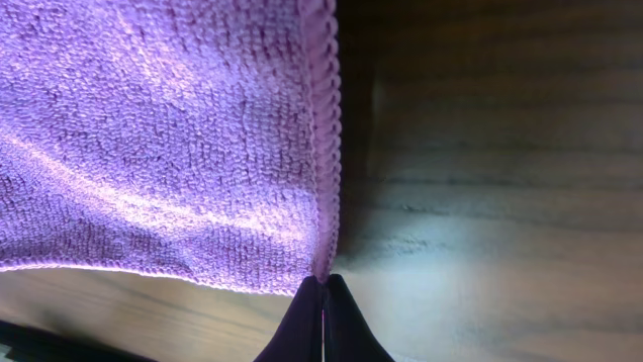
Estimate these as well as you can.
Q1. How far away from the viewer does the spot at column 491, row 319 sit? Tell me briefly.
A1. 9.6 cm from the camera.

Q2. I'd like to know which is nearer the camera: the spot at column 173, row 292 or the spot at column 370, row 51. Tell me briefly.
A2. It's the spot at column 370, row 51.

Q3. Along the viewing direction, how far away is the spot at column 117, row 234? Tell me briefly.
A3. Estimated at 11.5 cm.

